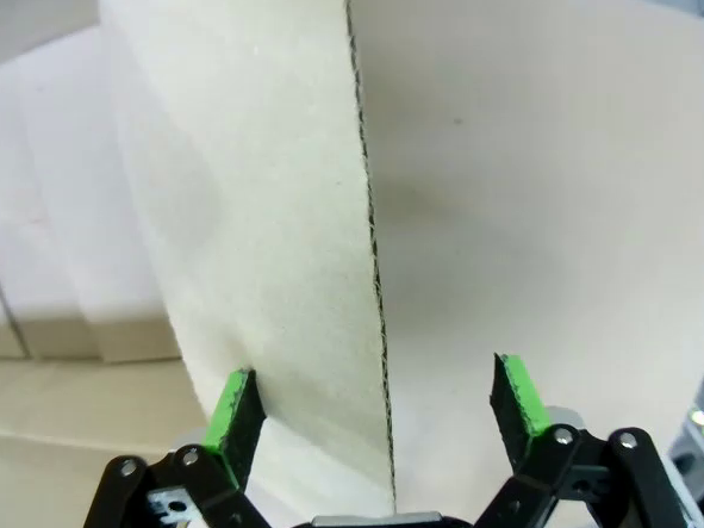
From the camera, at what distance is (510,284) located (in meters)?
0.286

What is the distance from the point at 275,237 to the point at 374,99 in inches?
5.47

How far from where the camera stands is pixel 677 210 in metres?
0.262

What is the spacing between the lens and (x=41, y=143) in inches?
9.15

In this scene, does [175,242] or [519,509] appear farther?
[175,242]

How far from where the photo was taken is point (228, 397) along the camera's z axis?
0.131m

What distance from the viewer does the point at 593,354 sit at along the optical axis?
12.31 inches

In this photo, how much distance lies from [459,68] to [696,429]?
2.036 metres

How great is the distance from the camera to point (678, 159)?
0.247m

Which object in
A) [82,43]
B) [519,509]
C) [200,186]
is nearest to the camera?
[519,509]

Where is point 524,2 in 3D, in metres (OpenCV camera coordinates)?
(0.102, -0.157, 0.212)

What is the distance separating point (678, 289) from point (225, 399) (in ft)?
1.155

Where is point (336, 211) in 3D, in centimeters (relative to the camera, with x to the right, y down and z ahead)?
(-0.4, -1.5, 12.3)

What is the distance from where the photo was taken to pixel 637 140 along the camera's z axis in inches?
9.56

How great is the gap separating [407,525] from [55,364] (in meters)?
0.352

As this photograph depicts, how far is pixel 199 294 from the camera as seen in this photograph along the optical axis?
0.511 ft

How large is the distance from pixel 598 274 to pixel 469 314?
0.103m

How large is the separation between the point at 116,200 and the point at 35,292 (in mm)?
126

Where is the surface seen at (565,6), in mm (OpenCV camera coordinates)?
(130, -160, 211)

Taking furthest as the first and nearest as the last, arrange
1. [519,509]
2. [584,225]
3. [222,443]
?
[584,225]
[222,443]
[519,509]

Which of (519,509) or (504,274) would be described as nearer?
(519,509)

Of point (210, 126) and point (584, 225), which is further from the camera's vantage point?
point (584, 225)

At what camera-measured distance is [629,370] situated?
1.055 feet
